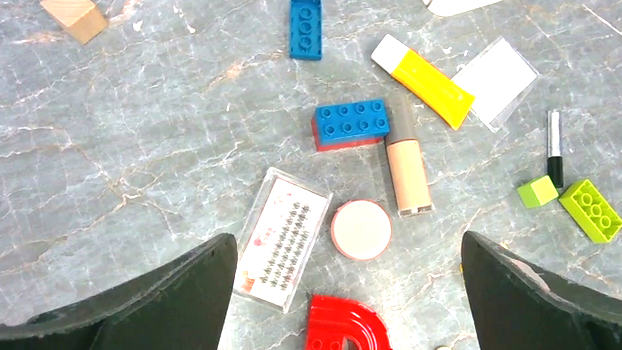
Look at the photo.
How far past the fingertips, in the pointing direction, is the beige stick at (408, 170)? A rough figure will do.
17cm
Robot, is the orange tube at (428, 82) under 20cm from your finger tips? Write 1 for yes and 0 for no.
0
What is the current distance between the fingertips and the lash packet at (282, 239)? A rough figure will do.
22cm
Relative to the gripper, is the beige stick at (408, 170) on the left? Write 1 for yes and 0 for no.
0
